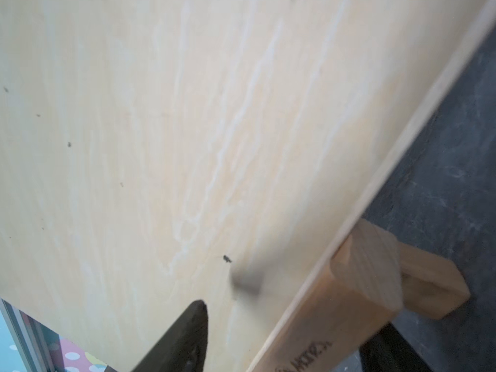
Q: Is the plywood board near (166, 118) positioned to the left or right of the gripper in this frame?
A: left
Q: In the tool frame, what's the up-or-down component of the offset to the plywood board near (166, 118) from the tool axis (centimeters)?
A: 7.1 cm up
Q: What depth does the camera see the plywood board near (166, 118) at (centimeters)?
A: approx. 6.9 cm
